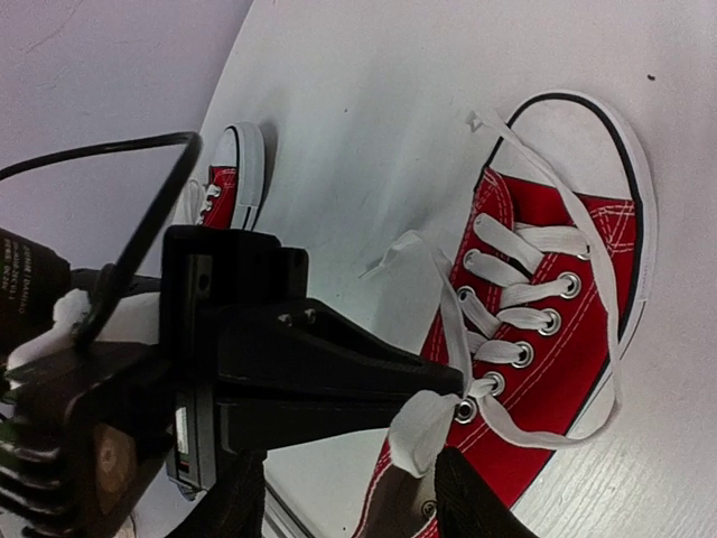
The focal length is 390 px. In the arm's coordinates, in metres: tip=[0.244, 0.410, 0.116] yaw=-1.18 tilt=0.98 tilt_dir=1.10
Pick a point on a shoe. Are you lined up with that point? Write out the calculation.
Shoe: at (546, 286)
Going straight down, the gripper lands at: (359, 462)
Gap right in the picture ≈ 0.032 m
Gap up in the picture ≈ 0.052 m
Picture right, in the arm's axes = (cos(yaw), sin(yaw)) = (cos(-1.18), sin(-1.18)) = (0.381, -0.925)
Picture up, in the arm's axes = (-sin(yaw), cos(yaw)) = (0.925, 0.381)
Move = gap right * picture right + gap up * picture up = 0.032 * (0.381, -0.925) + 0.052 * (0.925, 0.381) = (0.060, -0.010) m
Target = tip + move = (0.244, 0.410) + (0.060, -0.010) = (0.304, 0.400) m
Distance to move = sqrt(0.060^2 + (-0.010)^2) = 0.061 m
Lined up (within 0.02 m)? 0.061 >= 0.02, so no
